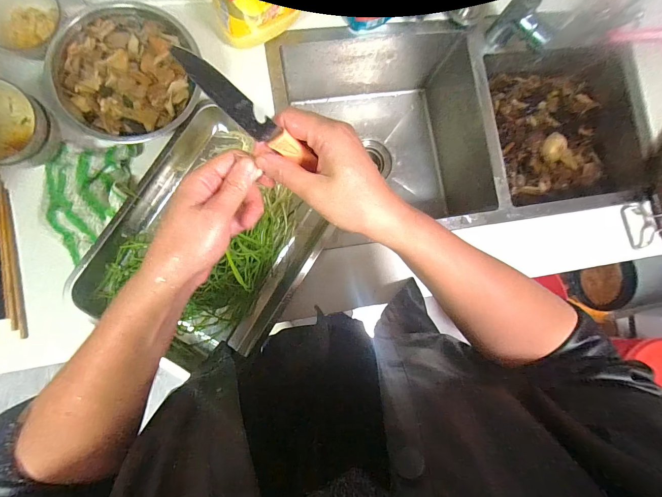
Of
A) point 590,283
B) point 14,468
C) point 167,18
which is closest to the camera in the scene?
point 14,468

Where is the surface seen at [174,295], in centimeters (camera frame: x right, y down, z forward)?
(-12.2, 3.7, 25.7)

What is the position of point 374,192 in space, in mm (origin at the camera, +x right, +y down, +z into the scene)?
(33, -42, 244)

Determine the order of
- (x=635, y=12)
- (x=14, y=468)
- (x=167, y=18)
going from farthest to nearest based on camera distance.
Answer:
(x=635, y=12), (x=167, y=18), (x=14, y=468)

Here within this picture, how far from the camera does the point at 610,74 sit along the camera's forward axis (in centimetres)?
67.5

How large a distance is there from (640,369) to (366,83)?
0.709 m

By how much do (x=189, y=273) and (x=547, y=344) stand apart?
0.961ft

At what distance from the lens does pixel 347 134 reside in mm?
242

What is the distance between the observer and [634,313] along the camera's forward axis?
54.73 inches

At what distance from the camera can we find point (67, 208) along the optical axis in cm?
50.7

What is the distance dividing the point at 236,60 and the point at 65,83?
0.935ft

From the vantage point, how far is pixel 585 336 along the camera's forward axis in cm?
26.6

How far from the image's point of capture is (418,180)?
0.800 meters

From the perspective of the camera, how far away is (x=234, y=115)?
0.223 metres

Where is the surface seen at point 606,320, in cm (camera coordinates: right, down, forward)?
(113.8, 29.6, 133.8)

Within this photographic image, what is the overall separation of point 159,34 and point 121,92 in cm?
11.3

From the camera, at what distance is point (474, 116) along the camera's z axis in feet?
2.131

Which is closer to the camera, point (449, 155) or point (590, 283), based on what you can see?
point (449, 155)

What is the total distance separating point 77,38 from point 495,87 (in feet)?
2.572

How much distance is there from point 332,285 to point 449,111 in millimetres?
472

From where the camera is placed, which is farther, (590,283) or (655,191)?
(590,283)

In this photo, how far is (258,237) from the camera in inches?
20.02

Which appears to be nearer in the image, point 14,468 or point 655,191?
point 14,468
